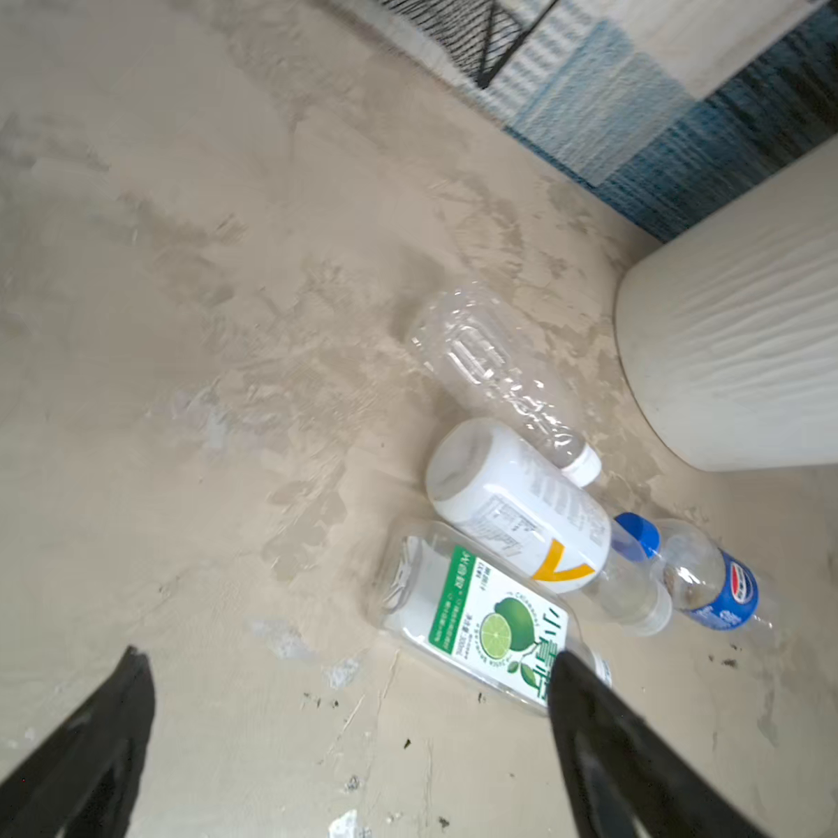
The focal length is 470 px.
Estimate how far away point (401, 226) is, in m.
0.371
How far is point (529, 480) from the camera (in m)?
0.271
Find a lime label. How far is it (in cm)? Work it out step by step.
Pixel: (500, 630)
Edges: (477, 673), (520, 584)
Apparent span = √((520 − 477)² + (673 − 584)²) = 99 px
Physical span ≈ 5.4 cm
Depth = focal length × physical span / apparent span = 470 × 5.4 / 99 = 25.6 cm
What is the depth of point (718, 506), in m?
0.457
